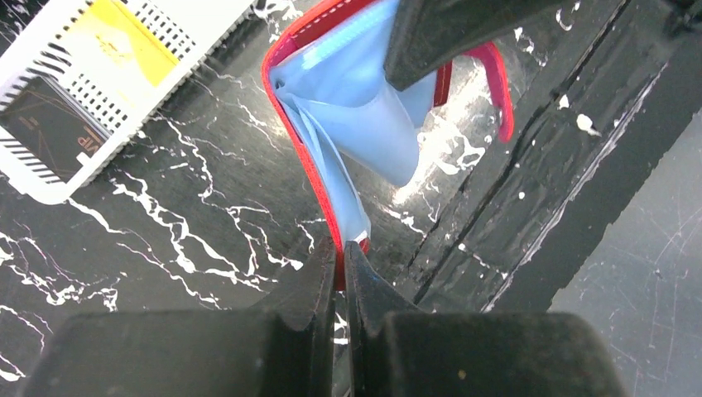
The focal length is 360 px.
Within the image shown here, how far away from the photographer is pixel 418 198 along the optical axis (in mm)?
351

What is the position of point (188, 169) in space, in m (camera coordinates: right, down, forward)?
(-0.150, -0.031, 0.342)

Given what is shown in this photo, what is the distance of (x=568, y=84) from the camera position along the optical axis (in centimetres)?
34.1

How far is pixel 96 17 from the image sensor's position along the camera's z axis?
296 millimetres

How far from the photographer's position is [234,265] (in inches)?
14.05

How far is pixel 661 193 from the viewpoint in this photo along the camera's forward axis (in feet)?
1.163

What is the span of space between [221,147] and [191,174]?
3.9cm

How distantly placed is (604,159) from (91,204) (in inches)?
19.85

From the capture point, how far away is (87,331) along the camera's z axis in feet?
0.104

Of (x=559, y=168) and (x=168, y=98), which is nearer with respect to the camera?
(x=168, y=98)

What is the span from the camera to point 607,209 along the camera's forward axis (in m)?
0.355

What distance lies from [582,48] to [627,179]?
136 mm

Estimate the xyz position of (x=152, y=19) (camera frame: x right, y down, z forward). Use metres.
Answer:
(-0.171, -0.163, 0.315)

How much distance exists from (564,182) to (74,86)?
476 mm

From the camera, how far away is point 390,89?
0.149m

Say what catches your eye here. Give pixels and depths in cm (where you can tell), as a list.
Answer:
- white mesh basket (46, 194)
- orange credit card (125, 41): 29.9 cm
- card holder (355, 107): 13.8 cm

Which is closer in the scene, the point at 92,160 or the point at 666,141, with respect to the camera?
the point at 92,160

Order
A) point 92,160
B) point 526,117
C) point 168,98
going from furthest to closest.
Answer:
point 526,117
point 168,98
point 92,160
